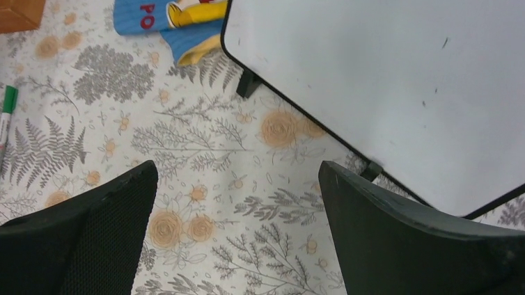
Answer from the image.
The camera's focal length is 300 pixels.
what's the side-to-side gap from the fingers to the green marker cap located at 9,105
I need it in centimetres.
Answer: 33 centimetres to the left.
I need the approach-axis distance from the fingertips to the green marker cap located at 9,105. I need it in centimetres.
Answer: ~21 centimetres.
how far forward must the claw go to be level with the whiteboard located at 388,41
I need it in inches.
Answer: ~5 inches.
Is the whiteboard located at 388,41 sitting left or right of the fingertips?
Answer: Right.
